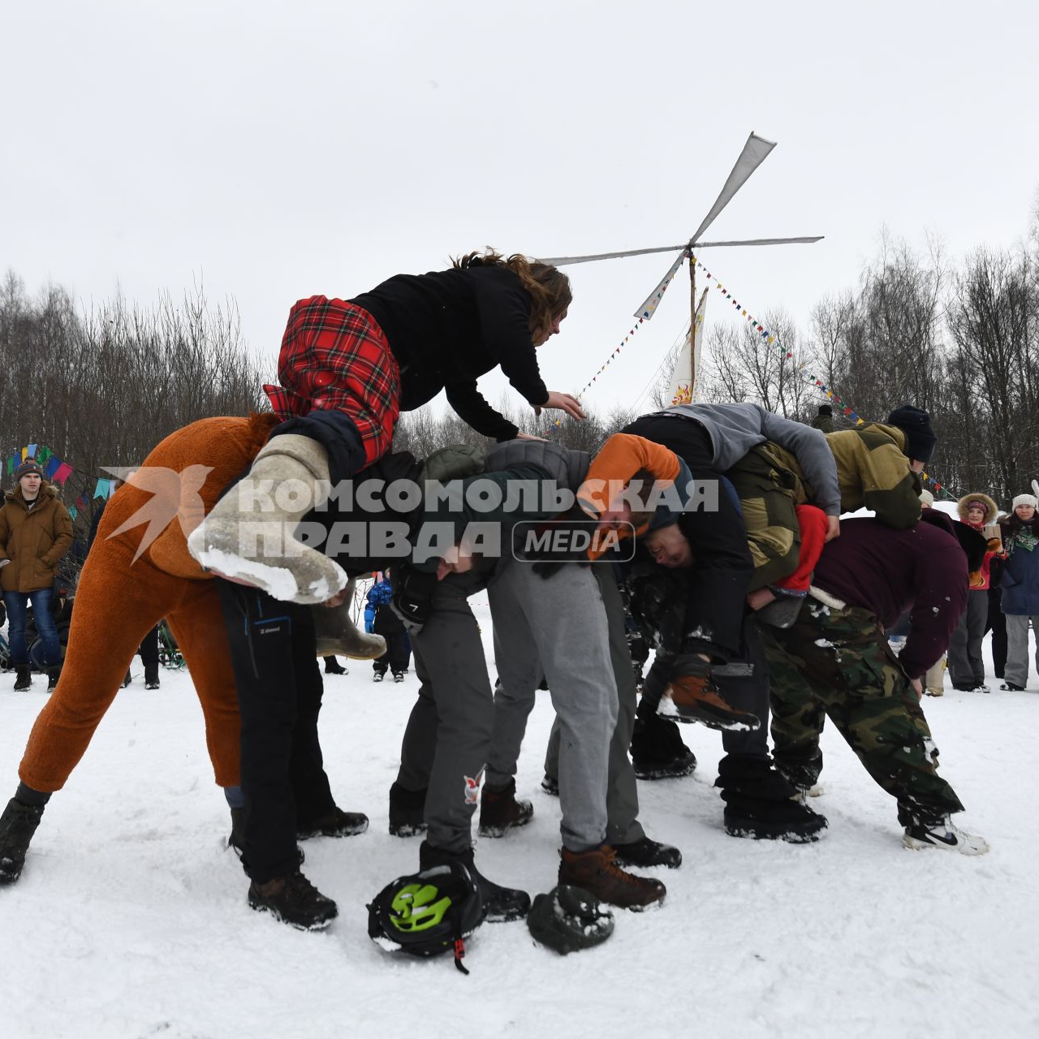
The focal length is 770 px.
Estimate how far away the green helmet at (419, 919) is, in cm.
202.5
